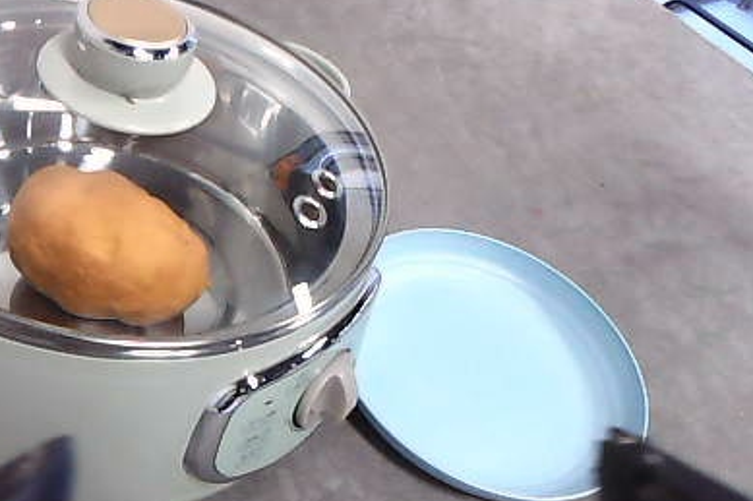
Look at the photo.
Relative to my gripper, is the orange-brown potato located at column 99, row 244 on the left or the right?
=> left
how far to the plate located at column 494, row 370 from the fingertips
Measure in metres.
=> 0.410 meters
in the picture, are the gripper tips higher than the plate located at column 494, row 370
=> no
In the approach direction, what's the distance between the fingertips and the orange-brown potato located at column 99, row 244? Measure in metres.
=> 0.243 meters
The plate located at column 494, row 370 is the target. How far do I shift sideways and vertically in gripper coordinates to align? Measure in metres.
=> 0.094 meters right / 0.164 meters down
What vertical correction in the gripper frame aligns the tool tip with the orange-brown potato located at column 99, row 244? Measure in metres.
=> 0.044 meters down
